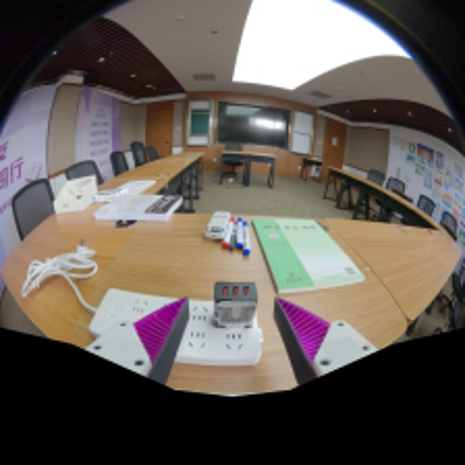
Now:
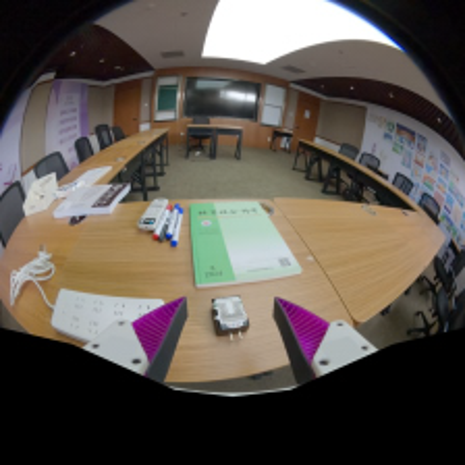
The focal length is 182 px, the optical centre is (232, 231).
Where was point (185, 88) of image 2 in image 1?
[217, 113]
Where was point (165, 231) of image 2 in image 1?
[235, 240]
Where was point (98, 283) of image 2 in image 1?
[161, 286]
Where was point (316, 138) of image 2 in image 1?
[344, 165]
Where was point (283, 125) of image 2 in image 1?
[312, 154]
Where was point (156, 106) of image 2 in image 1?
[189, 131]
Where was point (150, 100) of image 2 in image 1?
[183, 124]
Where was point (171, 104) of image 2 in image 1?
[203, 129]
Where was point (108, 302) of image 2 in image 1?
hidden
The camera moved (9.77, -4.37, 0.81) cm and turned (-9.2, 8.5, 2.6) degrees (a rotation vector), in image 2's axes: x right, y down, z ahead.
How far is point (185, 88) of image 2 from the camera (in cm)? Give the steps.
Same point in image 1: (217, 113)
Lens distortion: too large to triangulate
Depth ≈ 386.9 cm
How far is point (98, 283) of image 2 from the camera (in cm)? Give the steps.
Same point in image 1: (161, 286)
Lens distortion: too large to triangulate
Depth ≈ 26.4 cm
